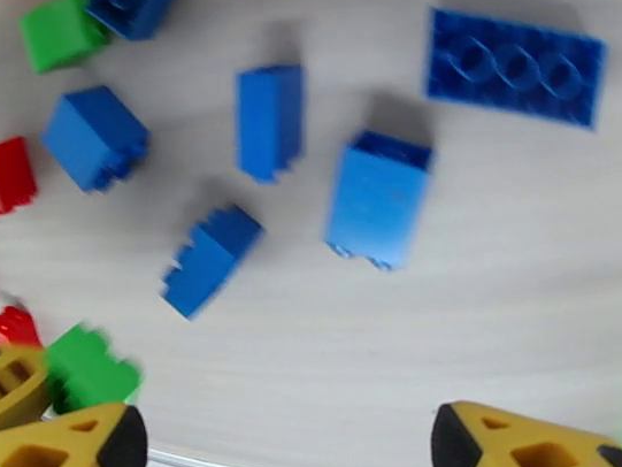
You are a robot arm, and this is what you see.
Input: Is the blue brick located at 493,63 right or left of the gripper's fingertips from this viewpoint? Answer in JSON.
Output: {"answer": "right"}
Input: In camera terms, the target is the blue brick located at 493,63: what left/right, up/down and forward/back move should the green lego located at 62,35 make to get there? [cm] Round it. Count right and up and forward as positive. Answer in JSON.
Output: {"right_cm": 18, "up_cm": -3, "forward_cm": -5}
